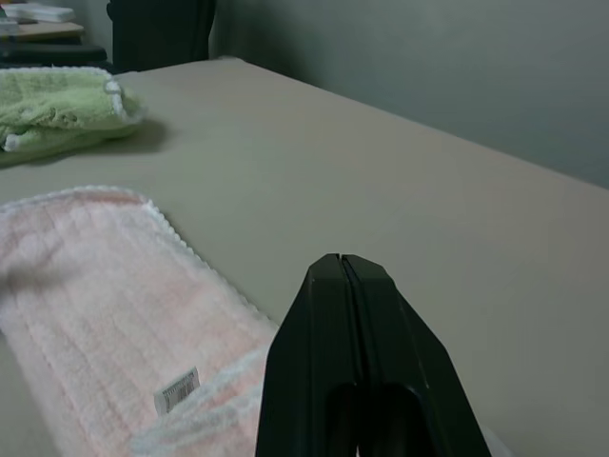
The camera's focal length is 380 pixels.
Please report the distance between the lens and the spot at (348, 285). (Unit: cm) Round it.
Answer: 7 centimeters.
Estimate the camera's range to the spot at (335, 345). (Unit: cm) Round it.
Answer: 6 centimeters.
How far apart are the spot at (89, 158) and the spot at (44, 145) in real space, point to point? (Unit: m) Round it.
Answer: 0.04 meters.
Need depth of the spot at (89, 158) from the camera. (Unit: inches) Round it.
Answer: 14 inches.
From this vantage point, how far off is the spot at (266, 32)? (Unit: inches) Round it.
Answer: 33 inches.
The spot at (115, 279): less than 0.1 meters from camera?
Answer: Nope.
